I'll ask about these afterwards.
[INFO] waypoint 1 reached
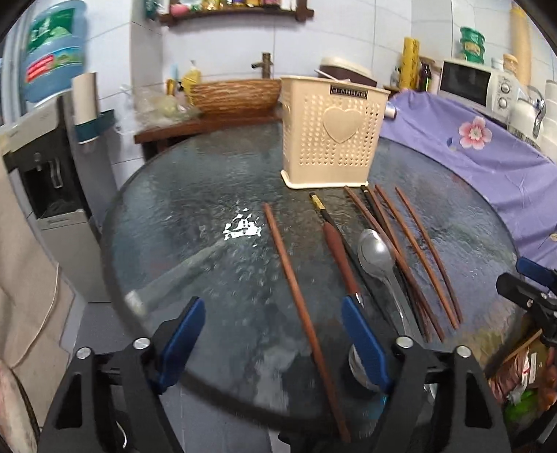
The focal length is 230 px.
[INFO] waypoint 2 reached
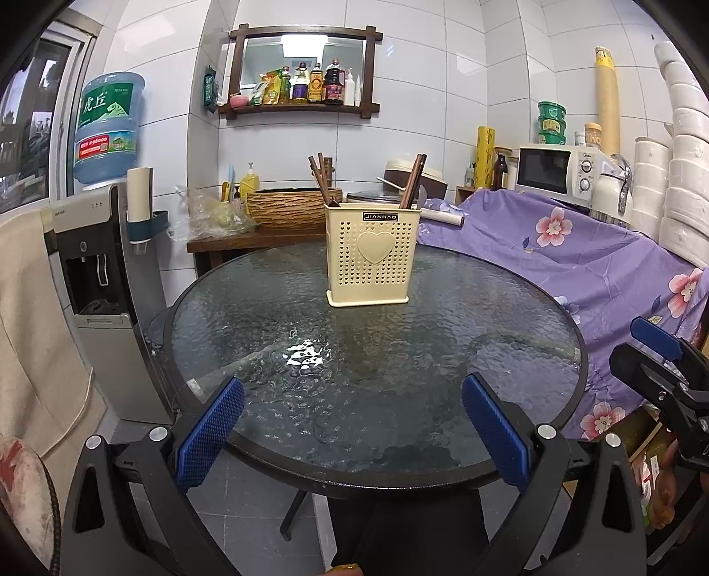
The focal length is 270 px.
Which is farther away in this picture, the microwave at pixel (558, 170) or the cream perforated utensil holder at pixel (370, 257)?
The microwave.
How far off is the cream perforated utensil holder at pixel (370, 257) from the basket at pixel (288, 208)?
Approximately 59.3 cm.
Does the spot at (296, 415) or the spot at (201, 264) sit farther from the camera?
The spot at (201, 264).
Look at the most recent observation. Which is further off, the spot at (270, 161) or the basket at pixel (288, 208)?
The spot at (270, 161).
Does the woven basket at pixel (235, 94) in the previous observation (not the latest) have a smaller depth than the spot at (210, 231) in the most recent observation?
Yep.
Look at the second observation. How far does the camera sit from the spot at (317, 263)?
Approximately 63.7 cm.
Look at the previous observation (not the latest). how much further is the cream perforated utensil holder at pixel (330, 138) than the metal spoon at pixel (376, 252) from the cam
Approximately 7.9 cm.
